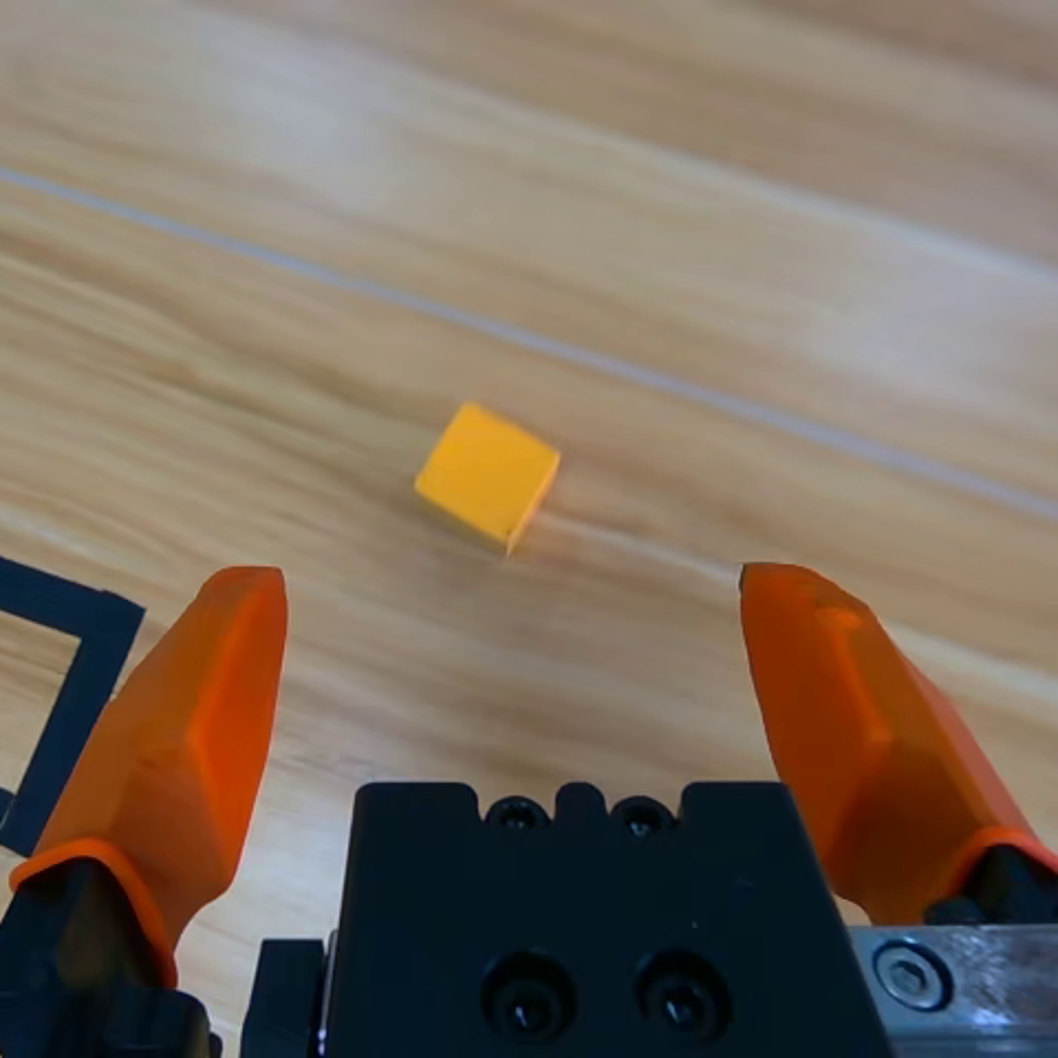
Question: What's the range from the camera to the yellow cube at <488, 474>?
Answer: 0.305 m

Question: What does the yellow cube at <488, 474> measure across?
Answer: 0.042 m

